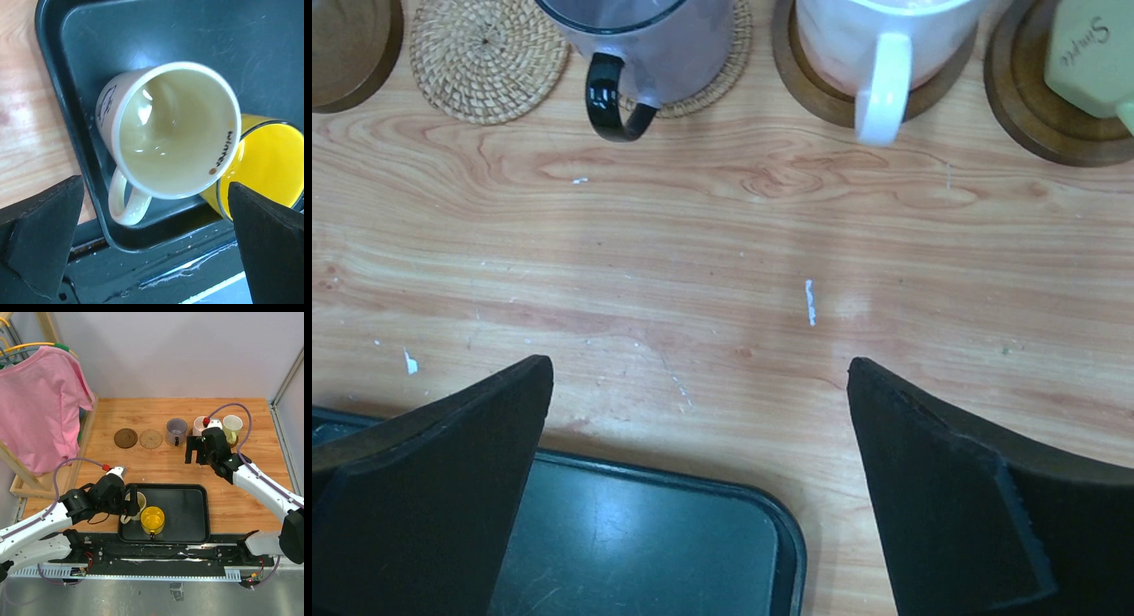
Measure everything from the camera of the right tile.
How far off is pixel [669, 60] from the dark coaster seen at [1018, 90]? Answer in centimetres. -> about 18.4 cm
Out of pixel [793, 417] and pixel [339, 142], which one is the farther away? -> pixel [339, 142]
Does pixel [913, 449] or the dark coaster seen at [1018, 90] sit farther from the camera? -> the dark coaster seen at [1018, 90]
How far back from the lens is pixel [669, 60]? Answer in centimetres. -> about 23.5 cm
